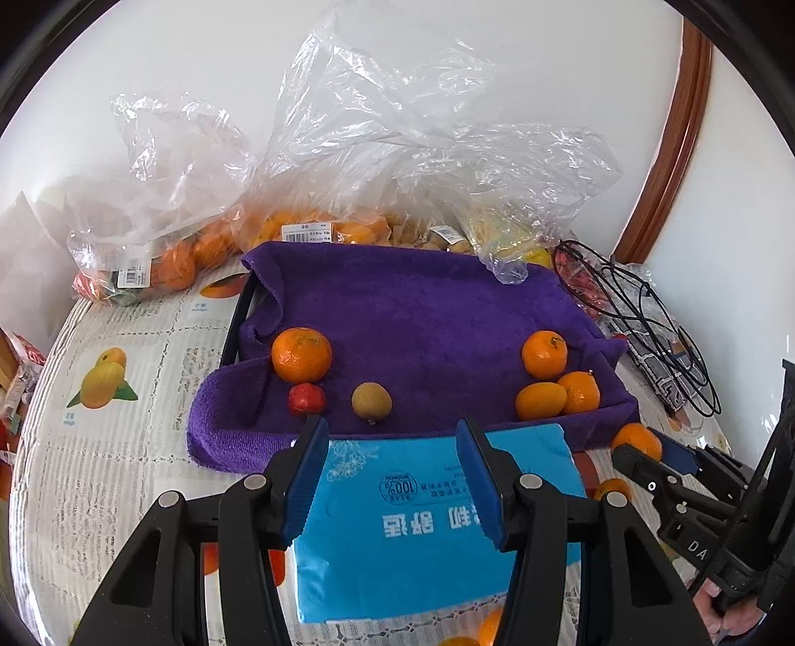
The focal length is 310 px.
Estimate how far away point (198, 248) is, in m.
0.265
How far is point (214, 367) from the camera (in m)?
0.209
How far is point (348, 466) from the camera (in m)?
0.125
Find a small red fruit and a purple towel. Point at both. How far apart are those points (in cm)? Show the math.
Small red fruit: at (304, 398), depth ~ 18.3 cm
Purple towel: at (423, 324), depth ~ 27.7 cm
Difference across the image ~ 9.8 cm
Depth difference = 27.7 - 18.3 = 9.4 cm
Distance = sqrt(difference across the image**2 + depth difference**2) = sqrt(9.8**2 + 9.4**2) = 13.6 cm
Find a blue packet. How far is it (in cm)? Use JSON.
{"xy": [393, 541], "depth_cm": 10.5}
